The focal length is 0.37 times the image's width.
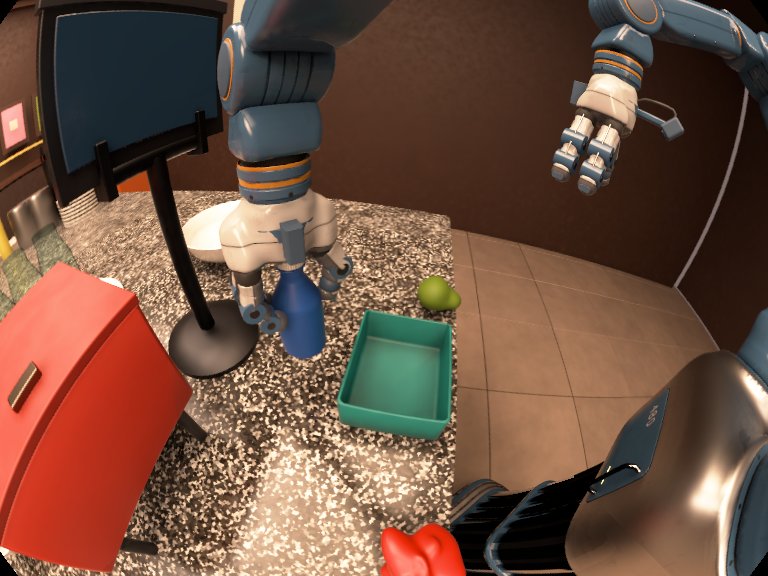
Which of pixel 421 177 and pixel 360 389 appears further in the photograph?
pixel 421 177

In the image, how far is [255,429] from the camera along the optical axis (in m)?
0.303

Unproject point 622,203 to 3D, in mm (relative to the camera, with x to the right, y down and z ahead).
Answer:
(2652, -940, 2227)

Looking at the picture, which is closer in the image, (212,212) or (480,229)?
(212,212)

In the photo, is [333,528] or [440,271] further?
[440,271]

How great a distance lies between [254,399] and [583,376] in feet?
6.361

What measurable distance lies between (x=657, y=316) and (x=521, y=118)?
2.584m

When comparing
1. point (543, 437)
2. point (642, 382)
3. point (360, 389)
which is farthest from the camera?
point (642, 382)

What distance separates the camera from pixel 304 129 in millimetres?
167

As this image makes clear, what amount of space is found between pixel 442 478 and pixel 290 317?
0.848ft

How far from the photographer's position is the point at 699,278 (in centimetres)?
218.8

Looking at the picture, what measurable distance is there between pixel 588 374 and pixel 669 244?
274.8cm

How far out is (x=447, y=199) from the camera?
2.694 m

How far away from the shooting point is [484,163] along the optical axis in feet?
7.840

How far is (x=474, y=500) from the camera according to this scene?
2.529ft

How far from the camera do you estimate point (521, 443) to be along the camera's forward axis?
1148 millimetres

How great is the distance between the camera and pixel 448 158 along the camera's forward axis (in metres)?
2.432

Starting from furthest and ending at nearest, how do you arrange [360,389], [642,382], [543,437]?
[642,382] → [543,437] → [360,389]

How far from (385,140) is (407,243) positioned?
2.161m

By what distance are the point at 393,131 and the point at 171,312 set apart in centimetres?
250.0

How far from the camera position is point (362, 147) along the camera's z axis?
2.500 m

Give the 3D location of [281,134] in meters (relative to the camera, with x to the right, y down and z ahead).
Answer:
(-0.068, -0.101, 0.158)

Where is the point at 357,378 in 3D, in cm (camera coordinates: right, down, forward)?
(-3.8, 12.8, 38.2)
